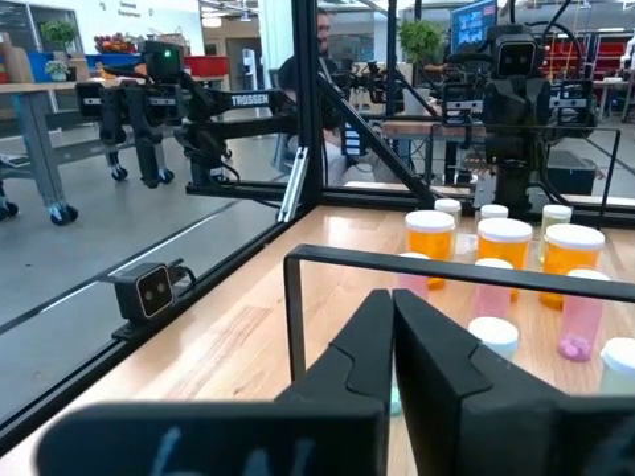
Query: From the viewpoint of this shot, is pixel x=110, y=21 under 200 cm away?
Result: no
